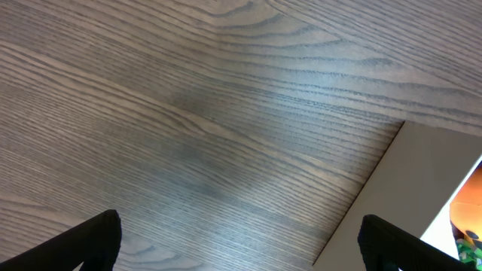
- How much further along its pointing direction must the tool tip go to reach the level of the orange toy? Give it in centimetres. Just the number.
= 9.1
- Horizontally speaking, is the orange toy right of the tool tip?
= Yes.
